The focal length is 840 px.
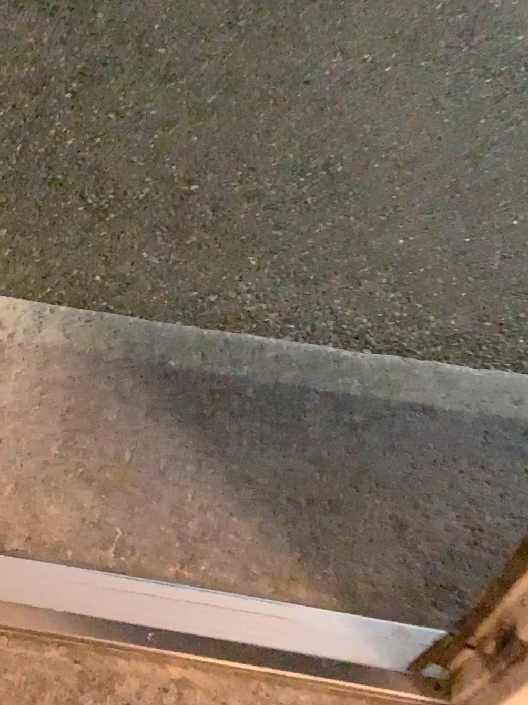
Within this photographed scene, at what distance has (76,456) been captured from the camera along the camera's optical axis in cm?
135

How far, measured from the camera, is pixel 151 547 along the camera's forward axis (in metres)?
1.27

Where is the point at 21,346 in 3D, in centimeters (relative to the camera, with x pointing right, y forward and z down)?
(-42, 148, -1)

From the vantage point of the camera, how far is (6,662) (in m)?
1.18

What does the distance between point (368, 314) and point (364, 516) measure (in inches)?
20.5

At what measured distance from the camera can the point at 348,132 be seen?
2006 millimetres

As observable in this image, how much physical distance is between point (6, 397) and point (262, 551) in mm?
503

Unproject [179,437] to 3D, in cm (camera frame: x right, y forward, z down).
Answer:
(-14, 138, 14)

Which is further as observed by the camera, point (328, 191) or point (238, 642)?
point (328, 191)

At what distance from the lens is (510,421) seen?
1.41 m

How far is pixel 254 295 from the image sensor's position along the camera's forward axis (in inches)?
67.5

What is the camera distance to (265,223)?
1.83 metres

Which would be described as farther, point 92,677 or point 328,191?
point 328,191

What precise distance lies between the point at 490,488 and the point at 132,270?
2.77 feet

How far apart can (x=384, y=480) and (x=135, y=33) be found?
143cm

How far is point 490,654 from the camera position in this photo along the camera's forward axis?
3.16ft

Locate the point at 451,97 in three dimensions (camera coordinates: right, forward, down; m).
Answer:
(0.48, 2.11, -0.65)

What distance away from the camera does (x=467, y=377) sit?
1476mm

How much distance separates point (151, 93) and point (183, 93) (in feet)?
0.25

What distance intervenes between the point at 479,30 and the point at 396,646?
5.72ft
